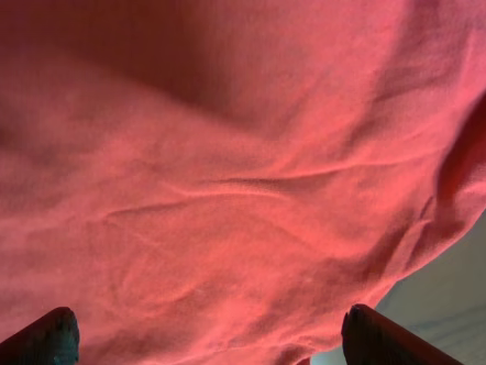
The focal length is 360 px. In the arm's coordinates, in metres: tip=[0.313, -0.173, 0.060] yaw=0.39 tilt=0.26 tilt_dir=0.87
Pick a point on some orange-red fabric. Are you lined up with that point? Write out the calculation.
Orange-red fabric: at (185, 168)
Going straight down, the gripper lands at: (172, 221)
Offset right in the image ≈ 0.006 m
Offset up in the image ≈ 0.025 m
Image right, in the arm's axes = (cos(yaw), sin(yaw)) = (cos(0.39), sin(0.39)) = (0.925, 0.380)
Image up, in the arm's axes = (-sin(yaw), cos(yaw)) = (-0.380, 0.925)
Move = offset right * image right + offset up * image up = 0.006 * (0.925, 0.380) + 0.025 * (-0.380, 0.925) = (-0.004, 0.025) m
Goal = tip + move = (0.313, -0.173) + (-0.004, 0.025) = (0.309, -0.148) m
Length of the move = sqrt((-0.004)^2 + 0.025^2) = 0.025 m
Lined up (within 0.02 m)? 0.025 >= 0.02, so no
